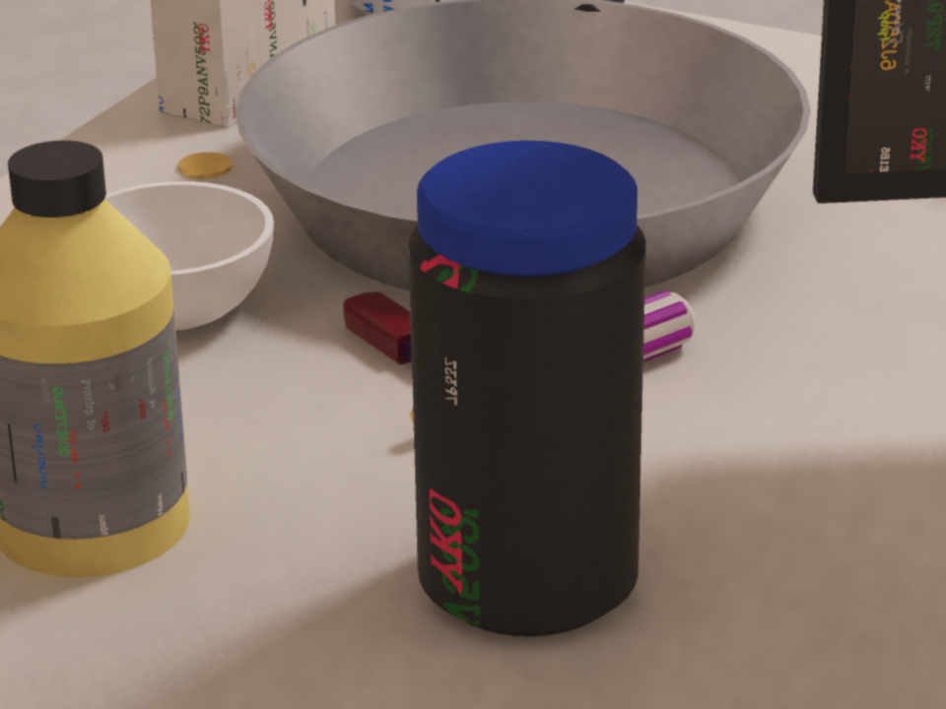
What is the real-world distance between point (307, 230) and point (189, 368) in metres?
0.106

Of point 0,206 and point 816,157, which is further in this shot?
point 0,206

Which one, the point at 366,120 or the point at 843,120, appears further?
the point at 366,120

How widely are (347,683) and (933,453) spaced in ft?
0.795

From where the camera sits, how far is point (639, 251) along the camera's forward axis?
773mm

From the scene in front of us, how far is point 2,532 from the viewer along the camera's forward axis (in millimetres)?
857

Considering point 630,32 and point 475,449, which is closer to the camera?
point 475,449

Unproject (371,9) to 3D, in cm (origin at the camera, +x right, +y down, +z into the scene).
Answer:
(-5.0, -17.1, 126.7)

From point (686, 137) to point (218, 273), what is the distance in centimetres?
26.5

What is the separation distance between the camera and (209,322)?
0.994 metres

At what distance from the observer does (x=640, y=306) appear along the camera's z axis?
0.779 metres

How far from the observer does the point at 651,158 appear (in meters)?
1.121

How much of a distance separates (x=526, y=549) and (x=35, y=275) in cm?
17.7

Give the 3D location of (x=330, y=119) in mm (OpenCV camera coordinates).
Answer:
(-63, -104, 1135)

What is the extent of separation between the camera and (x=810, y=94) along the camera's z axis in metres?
1.189

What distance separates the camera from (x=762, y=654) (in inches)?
31.79

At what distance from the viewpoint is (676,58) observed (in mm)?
1152

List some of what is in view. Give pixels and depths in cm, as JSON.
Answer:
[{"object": "plug", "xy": [380, 324], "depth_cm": 97.3}, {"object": "coin", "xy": [205, 164], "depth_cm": 112.5}]
